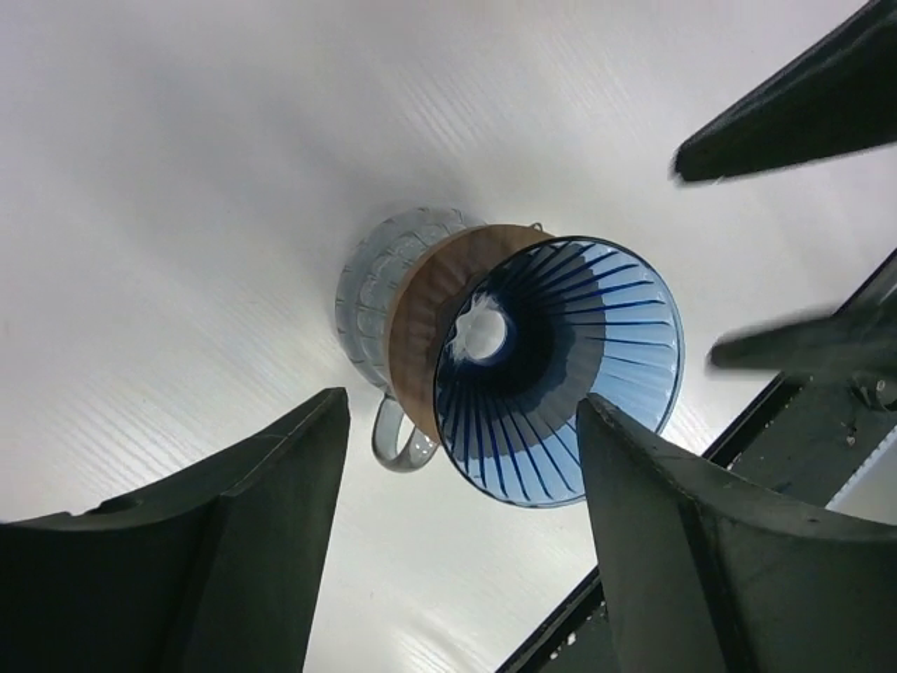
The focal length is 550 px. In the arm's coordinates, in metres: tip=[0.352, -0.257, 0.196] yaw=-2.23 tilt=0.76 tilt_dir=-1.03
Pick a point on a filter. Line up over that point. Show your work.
Filter: pixel (575, 318)
Where the gripper would land: (403, 358)
Gap right in the image ≈ 0.073 m
Gap up in the image ≈ 0.012 m
Image right, in the arm's axes = (cos(yaw), sin(yaw)) = (cos(-2.23), sin(-2.23)) = (-0.612, -0.790)
Image up, in the arm's axes = (-sin(yaw), cos(yaw)) = (0.790, -0.612)
Move = gap right × image right + gap up × image up = 0.073 × (-0.612, -0.790) + 0.012 × (0.790, -0.612) = (-0.035, -0.065) m
Goal = tip + move = (0.352, -0.257) + (-0.035, -0.065) = (0.317, -0.322) m
Length of the move = √((-0.035)² + (-0.065)²) = 0.074 m
Lined up before moving (within 0.02 m)? 0.074 ≥ 0.02, so no
